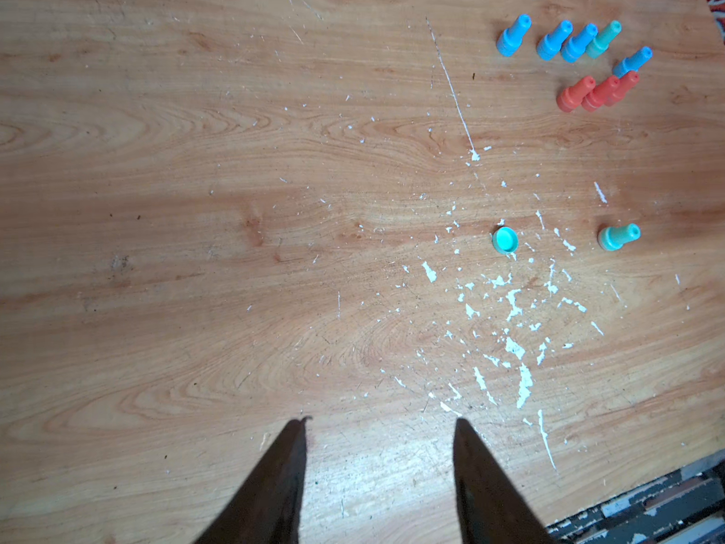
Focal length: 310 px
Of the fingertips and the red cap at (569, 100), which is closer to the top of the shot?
The red cap at (569, 100)
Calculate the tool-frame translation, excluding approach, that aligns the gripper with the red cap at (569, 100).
Right: 9.5 inches, up: 3.1 inches
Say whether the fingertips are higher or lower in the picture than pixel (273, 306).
Lower
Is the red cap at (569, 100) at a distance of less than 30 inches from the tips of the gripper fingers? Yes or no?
Yes
